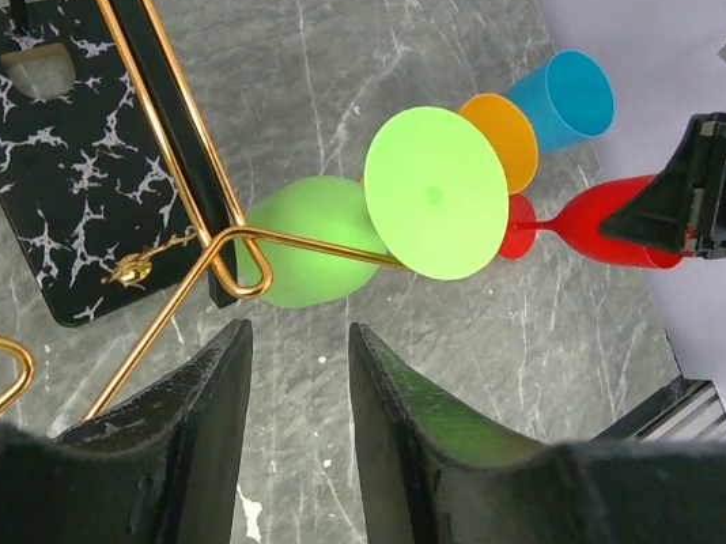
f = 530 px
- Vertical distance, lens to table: 46.8 cm.
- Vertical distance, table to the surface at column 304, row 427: 0.0 cm.
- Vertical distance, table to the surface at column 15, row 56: 1.9 cm.
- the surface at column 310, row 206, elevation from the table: 20.9 cm.
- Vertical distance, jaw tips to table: 33.0 cm.
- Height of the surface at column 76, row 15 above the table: 1.9 cm.
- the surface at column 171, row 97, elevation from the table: 27.7 cm.
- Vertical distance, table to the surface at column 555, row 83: 12.9 cm.
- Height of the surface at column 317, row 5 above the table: 0.0 cm.
